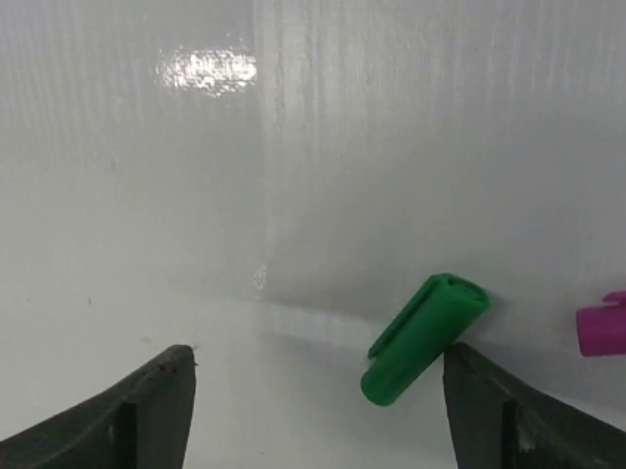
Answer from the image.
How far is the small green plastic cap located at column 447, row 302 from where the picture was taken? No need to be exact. The small green plastic cap located at column 447, row 302 sits about 14 cm away.
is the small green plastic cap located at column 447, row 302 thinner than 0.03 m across Yes
